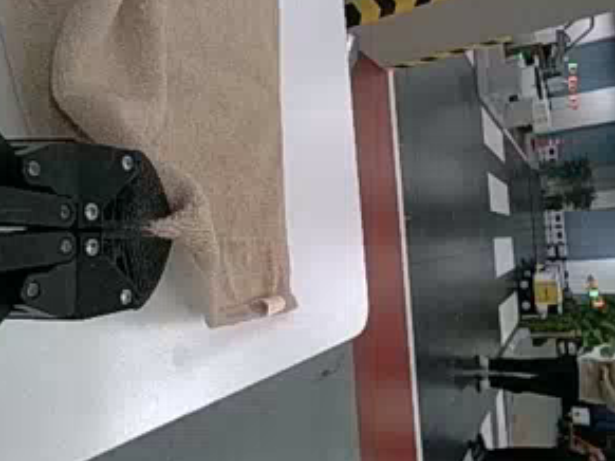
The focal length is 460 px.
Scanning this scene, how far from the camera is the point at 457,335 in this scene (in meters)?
4.203

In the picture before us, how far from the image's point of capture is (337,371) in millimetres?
2166

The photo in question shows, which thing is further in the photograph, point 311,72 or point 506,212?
point 506,212

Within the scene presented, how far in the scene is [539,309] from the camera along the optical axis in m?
7.869

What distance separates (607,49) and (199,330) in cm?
1464.1

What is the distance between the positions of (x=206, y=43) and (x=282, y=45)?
133 mm

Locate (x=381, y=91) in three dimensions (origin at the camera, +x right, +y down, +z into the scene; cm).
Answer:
(48.9, -91.1, 298.8)

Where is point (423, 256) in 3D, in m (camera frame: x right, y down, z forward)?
(0.898, 0.203, 3.506)

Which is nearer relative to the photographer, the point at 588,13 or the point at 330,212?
the point at 330,212

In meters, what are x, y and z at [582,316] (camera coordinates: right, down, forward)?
(4.812, 1.498, 7.803)

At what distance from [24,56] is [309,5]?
362 millimetres

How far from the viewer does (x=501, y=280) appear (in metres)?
6.601

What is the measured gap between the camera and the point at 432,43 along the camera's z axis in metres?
2.644

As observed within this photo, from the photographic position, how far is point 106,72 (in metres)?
0.286

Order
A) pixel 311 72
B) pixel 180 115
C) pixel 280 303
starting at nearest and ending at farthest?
pixel 180 115 < pixel 280 303 < pixel 311 72

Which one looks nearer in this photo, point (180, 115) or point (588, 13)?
point (180, 115)

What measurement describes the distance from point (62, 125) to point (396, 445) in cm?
289.5

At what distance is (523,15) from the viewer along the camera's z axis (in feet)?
7.737

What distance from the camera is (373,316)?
2.589 m

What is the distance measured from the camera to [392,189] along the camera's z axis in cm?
303.0

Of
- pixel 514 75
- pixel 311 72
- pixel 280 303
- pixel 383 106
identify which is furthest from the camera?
pixel 514 75

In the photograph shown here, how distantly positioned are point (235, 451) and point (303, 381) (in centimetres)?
44.2

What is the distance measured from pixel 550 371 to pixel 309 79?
4.748 meters
